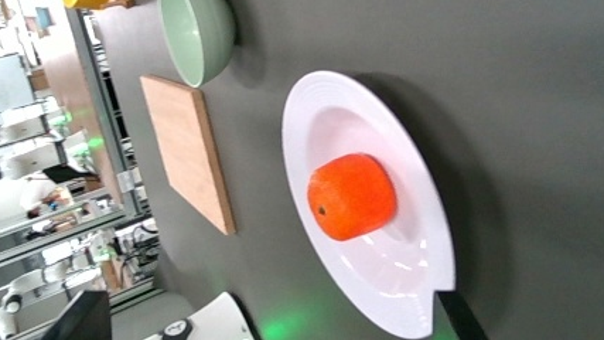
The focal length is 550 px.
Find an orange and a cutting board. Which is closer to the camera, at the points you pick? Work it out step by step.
Orange: pixel (351, 190), depth ≈ 41.5 cm
Cutting board: pixel (177, 109), depth ≈ 91.2 cm
Comparison: 41.5 < 91.2
Closer to the camera: orange
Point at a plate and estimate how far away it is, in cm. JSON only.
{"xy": [388, 269], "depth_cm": 45.2}
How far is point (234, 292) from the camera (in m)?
0.995
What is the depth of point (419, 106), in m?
0.383
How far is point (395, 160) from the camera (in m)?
0.409
